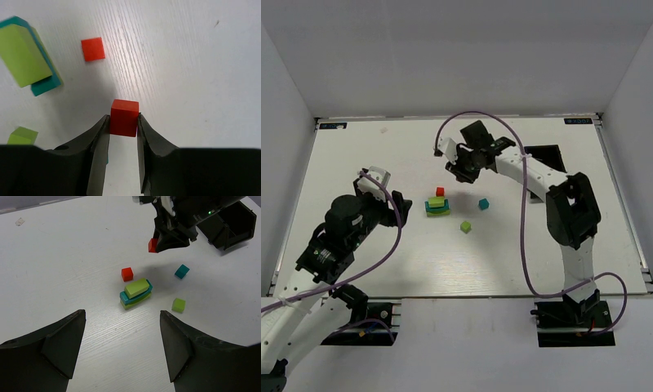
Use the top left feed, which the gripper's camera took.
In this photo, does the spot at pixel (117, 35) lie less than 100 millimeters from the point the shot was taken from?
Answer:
No.
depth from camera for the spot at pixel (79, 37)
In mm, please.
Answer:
206 millimeters.
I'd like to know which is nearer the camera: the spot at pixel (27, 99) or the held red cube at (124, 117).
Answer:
The held red cube at (124, 117).
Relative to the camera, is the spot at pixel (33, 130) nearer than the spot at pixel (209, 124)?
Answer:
Yes.
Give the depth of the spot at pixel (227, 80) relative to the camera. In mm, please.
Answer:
255 millimeters.
